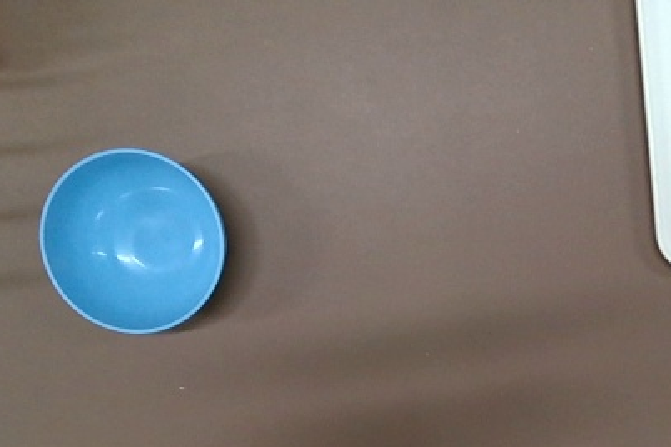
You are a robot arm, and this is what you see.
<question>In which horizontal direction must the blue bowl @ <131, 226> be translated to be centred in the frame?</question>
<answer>Right</answer>
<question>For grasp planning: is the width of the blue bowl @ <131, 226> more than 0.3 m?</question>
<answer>No</answer>
